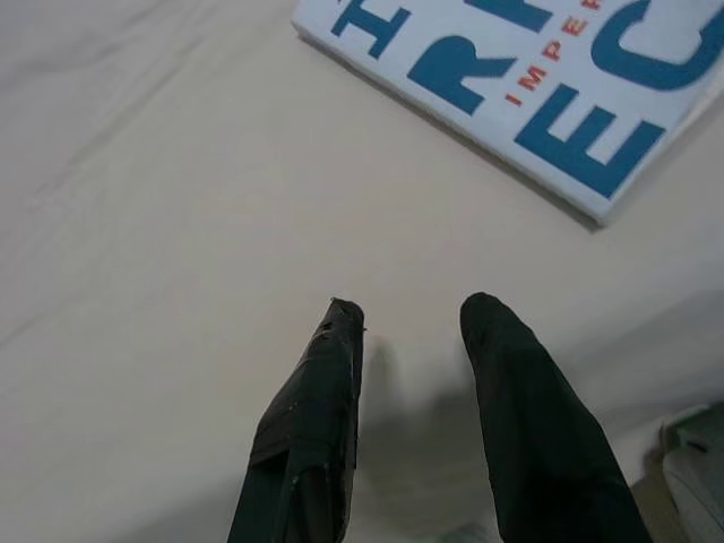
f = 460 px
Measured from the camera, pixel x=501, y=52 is 6.6 in away.
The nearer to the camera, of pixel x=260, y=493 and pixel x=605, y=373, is pixel x=260, y=493.
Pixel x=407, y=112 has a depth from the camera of 7.4 in.
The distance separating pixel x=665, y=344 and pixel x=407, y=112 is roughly 4.9 in.
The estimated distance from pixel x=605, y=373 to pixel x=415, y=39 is 5.8 in.
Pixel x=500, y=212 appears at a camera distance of 6.2 in.
